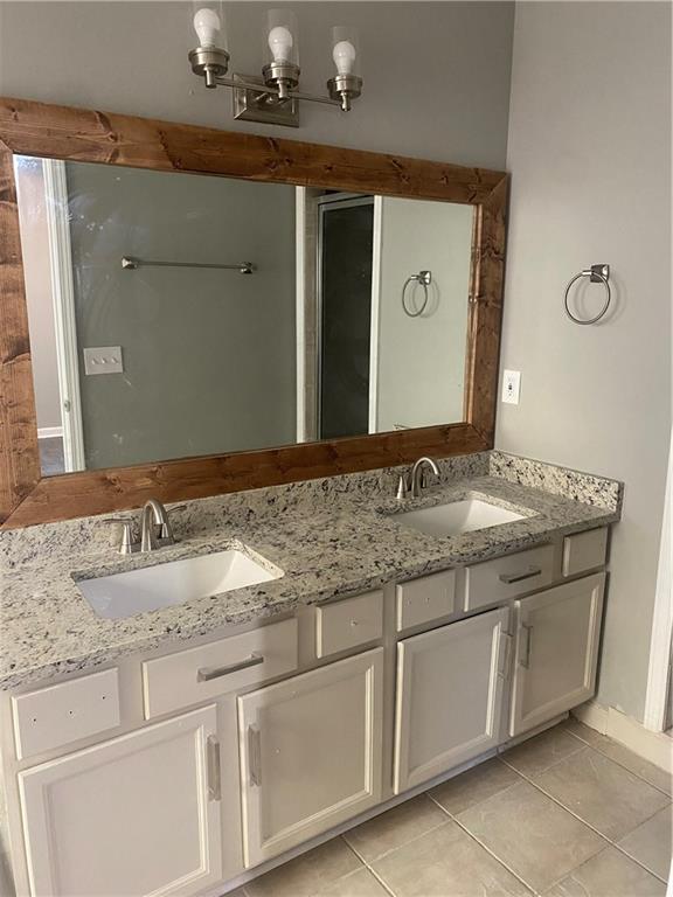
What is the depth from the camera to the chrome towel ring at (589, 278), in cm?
220.5
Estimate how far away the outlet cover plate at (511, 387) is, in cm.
255.5
